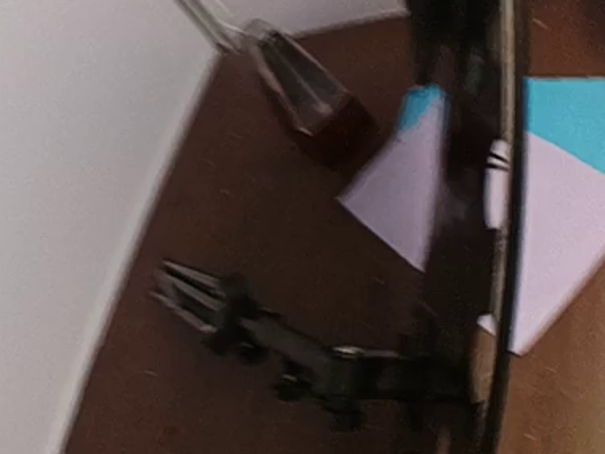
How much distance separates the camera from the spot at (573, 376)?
44.2 centimeters

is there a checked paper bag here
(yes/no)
no

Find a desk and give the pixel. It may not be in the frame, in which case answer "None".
(578, 389)

